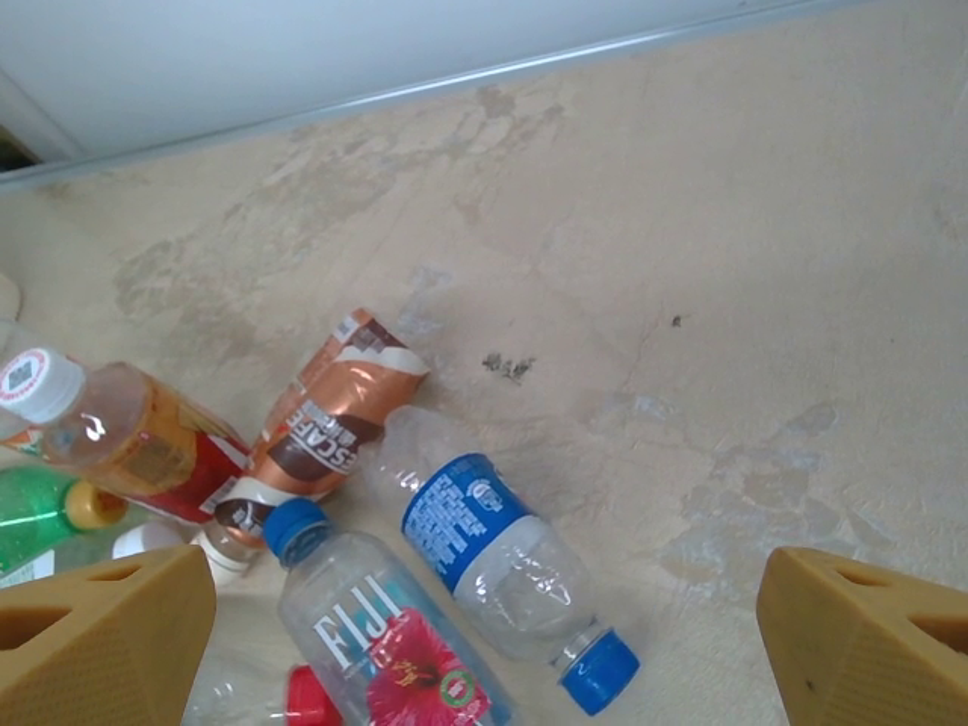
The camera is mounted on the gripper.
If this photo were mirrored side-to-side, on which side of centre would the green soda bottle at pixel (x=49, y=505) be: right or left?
right
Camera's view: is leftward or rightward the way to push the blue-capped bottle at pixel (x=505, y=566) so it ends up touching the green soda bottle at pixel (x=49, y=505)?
leftward
